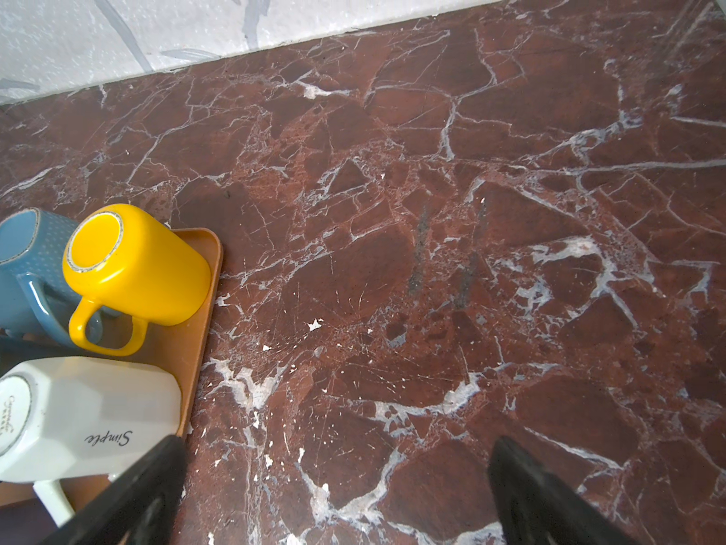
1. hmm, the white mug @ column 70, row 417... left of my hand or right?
left
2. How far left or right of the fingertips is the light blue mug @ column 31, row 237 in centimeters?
24.9 centimetres left
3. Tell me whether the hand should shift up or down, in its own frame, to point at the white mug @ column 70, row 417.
down
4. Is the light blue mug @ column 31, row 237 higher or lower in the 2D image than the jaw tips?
higher
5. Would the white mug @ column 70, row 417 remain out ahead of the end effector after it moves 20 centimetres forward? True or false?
false
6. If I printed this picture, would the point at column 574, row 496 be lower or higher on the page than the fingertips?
lower
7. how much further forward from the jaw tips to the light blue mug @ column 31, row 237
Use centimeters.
18.3 centimetres
